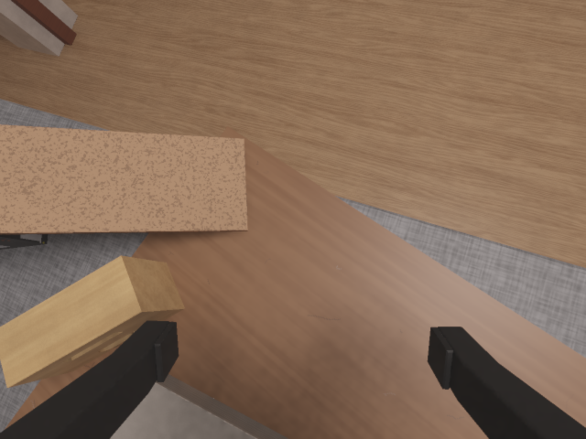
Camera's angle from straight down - 17 degrees
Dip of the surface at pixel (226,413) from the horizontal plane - 90 degrees
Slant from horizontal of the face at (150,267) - 90 degrees
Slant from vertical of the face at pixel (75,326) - 90 degrees
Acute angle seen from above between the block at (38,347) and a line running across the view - 28 degrees
